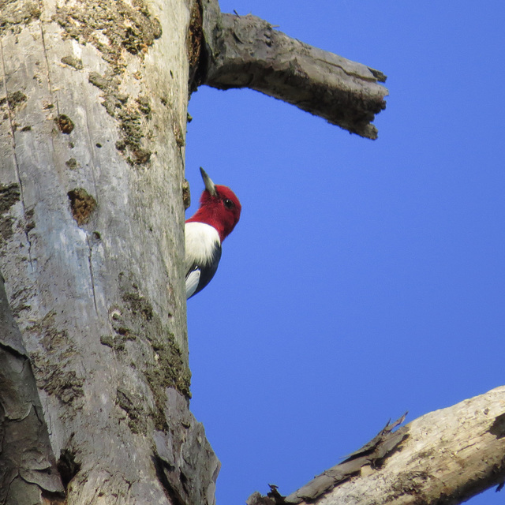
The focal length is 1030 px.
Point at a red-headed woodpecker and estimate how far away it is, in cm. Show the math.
Location: (209, 233)
Edge pixels: (190, 297), (222, 186)
Apparent span = √((222 - 190)² + (297 - 186)²) = 116 px
Physical span ≈ 10.0 cm
Depth = focal length × physical span / apparent span = 1030 × 10.0 / 116 = 88.8 cm
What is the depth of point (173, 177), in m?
0.56
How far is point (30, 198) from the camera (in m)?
0.51
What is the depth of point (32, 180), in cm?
51.4
